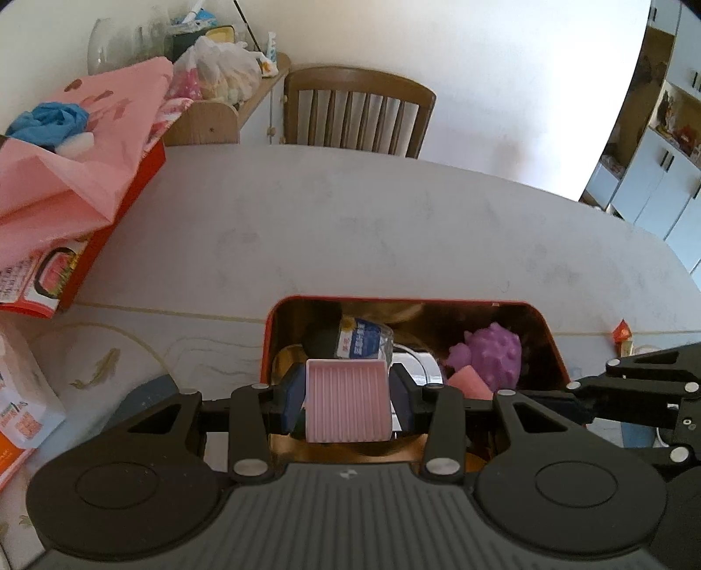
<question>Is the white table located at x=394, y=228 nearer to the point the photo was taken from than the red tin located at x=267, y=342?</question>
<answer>No</answer>
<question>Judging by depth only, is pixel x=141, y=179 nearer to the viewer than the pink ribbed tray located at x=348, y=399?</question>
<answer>No</answer>
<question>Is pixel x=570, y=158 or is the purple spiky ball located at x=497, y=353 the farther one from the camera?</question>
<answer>pixel x=570, y=158</answer>
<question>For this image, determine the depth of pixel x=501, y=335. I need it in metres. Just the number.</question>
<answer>0.197</answer>
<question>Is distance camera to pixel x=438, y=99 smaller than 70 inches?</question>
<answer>Yes</answer>
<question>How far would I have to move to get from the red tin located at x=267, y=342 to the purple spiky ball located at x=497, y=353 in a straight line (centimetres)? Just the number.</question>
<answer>13.9</answer>
